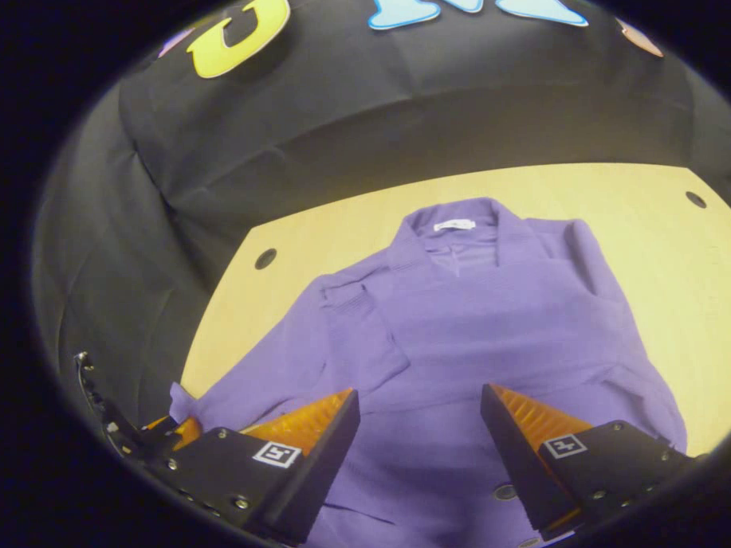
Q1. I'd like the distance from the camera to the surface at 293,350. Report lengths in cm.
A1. 30.7 centimetres

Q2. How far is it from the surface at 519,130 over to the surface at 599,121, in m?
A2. 0.179 metres

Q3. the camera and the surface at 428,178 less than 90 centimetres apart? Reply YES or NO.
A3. YES

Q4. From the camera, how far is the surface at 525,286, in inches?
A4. 8.5 inches

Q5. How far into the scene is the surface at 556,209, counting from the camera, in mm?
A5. 284 millimetres

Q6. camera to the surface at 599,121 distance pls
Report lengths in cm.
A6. 23.0 centimetres

